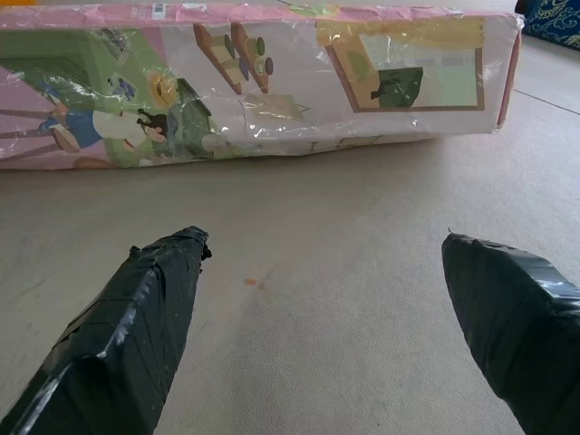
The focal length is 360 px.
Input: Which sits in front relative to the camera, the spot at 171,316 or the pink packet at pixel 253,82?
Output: That would be the spot at 171,316.
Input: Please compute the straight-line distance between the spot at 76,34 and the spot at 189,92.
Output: It's about 4.6 cm.
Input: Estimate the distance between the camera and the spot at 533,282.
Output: The depth is 6.6 cm.
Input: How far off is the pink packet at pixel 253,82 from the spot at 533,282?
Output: I get 12.7 cm.
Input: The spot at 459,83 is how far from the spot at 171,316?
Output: Around 16.1 cm.
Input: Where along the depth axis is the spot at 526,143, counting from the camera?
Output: 19.6 cm, roughly.
